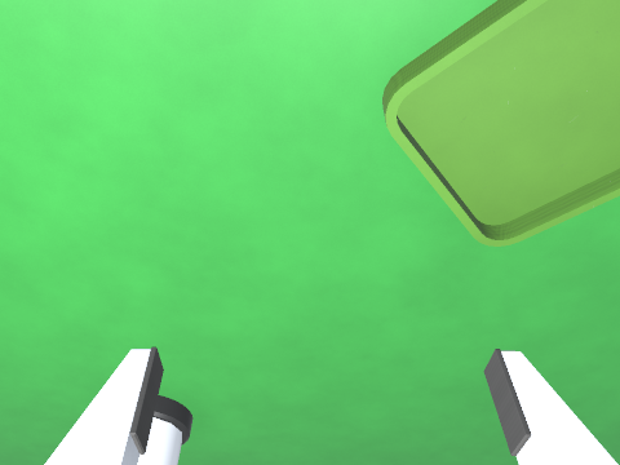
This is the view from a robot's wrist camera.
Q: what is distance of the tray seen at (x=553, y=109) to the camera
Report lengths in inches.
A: 10.2 inches
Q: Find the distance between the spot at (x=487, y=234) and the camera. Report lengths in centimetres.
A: 30.7 centimetres
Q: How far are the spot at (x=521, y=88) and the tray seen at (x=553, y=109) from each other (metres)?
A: 0.023 metres
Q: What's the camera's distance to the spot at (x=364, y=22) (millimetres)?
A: 232 millimetres
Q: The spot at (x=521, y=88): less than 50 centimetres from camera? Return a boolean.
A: true
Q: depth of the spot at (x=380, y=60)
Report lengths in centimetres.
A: 24.5 centimetres
